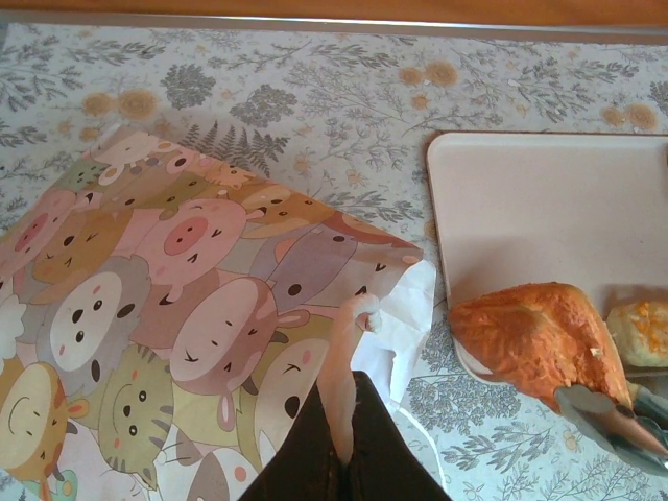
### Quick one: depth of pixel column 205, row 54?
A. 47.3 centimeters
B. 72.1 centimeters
A.

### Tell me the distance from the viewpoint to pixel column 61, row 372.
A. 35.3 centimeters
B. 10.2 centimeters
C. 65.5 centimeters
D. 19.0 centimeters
D.

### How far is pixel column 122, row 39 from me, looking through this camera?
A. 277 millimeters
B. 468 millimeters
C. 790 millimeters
B.

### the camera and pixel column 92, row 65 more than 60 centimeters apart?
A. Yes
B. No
B.

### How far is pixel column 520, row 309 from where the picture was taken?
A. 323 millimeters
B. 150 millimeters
A.

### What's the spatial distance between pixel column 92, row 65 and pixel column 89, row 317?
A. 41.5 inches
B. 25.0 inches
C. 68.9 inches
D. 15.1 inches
D.

